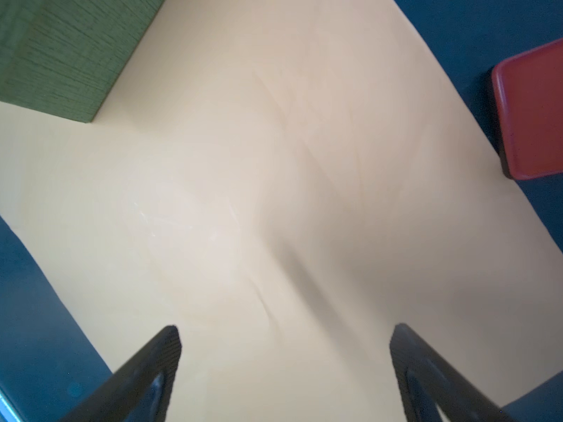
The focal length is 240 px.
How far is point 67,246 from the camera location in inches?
6.66

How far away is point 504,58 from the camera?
141mm

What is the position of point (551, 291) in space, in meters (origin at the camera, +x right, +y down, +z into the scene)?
(0.165, 0.046, 0.149)

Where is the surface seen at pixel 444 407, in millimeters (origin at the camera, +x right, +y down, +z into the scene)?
(43, 48, 64)

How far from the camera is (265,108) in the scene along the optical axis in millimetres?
149

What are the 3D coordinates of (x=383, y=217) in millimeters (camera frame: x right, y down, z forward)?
(64, 4, 151)

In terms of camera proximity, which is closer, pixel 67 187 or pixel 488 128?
pixel 488 128

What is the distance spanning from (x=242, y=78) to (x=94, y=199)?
130mm

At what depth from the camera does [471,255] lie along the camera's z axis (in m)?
0.15

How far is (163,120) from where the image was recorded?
0.15 m

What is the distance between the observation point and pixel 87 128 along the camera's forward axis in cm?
16.0

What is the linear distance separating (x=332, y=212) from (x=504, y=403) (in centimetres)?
15.9

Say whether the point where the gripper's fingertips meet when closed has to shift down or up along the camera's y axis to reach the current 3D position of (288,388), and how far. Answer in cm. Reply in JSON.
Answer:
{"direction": "down", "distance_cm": 6.5}

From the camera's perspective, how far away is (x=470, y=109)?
0.14 metres

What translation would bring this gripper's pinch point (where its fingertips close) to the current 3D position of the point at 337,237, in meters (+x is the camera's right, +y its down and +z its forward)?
(0.038, -0.034, 0.059)

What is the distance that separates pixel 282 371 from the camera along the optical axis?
165 millimetres

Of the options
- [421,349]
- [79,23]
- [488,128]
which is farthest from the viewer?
[488,128]

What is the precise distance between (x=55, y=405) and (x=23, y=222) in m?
0.14

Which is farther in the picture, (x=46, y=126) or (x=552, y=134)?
(x=46, y=126)

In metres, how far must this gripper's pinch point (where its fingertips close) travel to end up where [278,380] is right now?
0.09

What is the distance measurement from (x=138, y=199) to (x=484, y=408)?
0.619ft

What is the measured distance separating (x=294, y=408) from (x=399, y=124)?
19.0 centimetres

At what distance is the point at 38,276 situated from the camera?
0.568ft

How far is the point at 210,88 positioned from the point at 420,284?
17.8 cm

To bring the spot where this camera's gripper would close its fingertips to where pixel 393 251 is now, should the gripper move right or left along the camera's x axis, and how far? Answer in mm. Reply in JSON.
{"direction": "right", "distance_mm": 73}

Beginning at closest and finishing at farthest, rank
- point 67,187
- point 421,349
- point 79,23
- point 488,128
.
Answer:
point 421,349, point 79,23, point 488,128, point 67,187

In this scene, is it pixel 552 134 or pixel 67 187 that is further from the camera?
pixel 67 187
